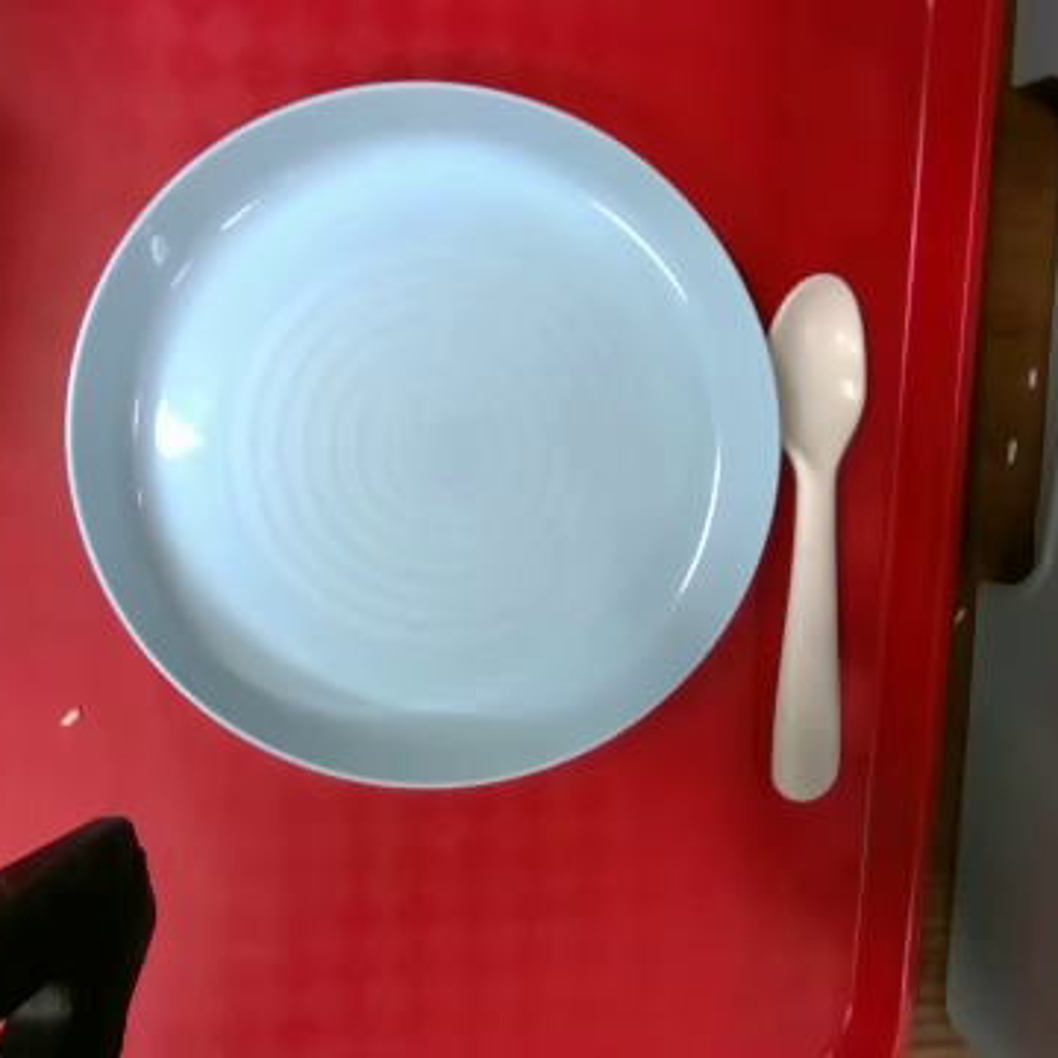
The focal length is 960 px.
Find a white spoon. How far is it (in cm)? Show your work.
Position in the image: (815, 336)
Endpoints: (817, 277), (821, 794)
Size in the image = sqrt((821 - 817)**2 + (794 - 277)**2) = 517 px
Real size ~ 15.7 cm
Depth = focal length * real size / size in the image = 960 * 15.7 / 517 = 29.2 cm
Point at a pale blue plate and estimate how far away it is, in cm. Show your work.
Position in the image: (424, 421)
Endpoints: (69, 434), (777, 434)
Size in the image = 777 - 69 = 708 px
Real size ~ 18.7 cm
Depth = focal length * real size / size in the image = 960 * 18.7 / 708 = 25.4 cm
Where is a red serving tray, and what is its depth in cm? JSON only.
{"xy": [595, 909], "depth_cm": 29.7}
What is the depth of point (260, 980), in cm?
28.2
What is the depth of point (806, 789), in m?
0.298
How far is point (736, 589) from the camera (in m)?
0.273
